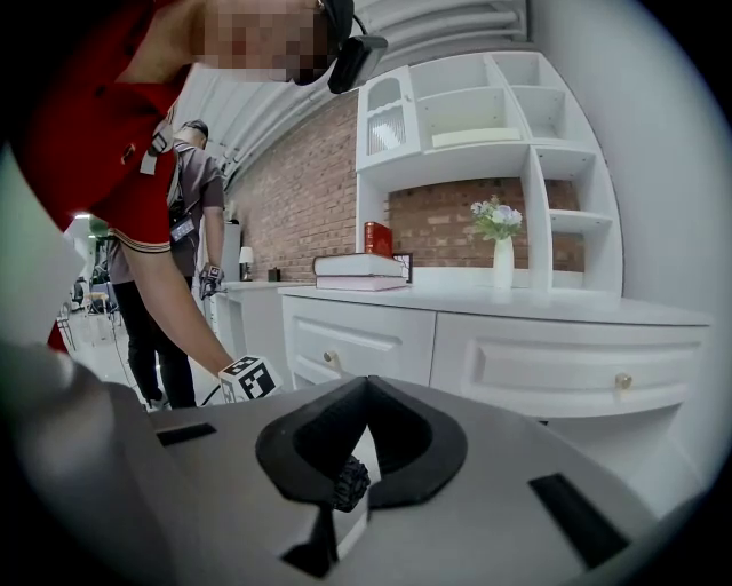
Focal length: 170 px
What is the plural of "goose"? Geese
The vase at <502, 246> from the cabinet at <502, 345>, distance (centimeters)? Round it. Roughly 50 cm.
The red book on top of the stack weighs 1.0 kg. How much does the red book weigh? 1.0 kg
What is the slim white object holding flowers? Vase
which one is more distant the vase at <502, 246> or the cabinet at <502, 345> The vase.
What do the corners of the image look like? The corners are dark, as in a wide fisheye view.
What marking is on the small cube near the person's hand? It has a black and white square marker pattern.
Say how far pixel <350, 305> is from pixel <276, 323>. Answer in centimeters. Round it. Roughly 89 cm.
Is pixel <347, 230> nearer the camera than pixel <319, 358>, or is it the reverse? Pixel <319, 358>.
